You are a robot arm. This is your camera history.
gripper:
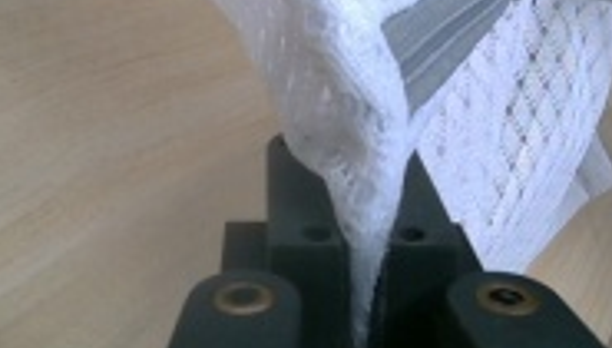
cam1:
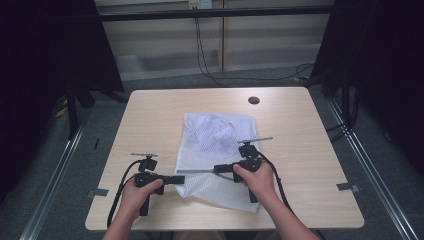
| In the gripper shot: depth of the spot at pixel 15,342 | 4.5 inches |
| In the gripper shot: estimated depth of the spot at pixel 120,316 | 5.1 inches |
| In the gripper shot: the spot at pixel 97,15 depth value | 5.7 inches |
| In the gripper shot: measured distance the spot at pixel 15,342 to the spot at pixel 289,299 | 2.5 inches |
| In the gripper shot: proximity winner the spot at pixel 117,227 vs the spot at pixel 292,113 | the spot at pixel 292,113 |
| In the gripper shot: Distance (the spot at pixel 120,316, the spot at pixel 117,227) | 0.7 inches |
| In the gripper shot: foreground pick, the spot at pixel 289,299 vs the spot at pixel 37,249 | the spot at pixel 289,299 |
